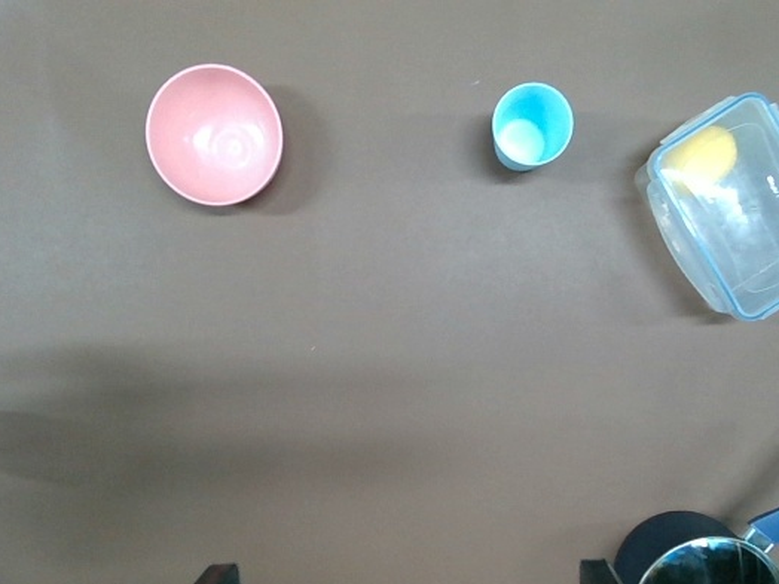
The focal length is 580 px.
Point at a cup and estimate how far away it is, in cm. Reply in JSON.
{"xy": [531, 125], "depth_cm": 60.7}
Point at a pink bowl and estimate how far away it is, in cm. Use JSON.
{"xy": [214, 130], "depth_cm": 59.7}
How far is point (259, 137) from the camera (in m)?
0.598
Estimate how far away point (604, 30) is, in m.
0.602
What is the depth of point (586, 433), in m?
0.663
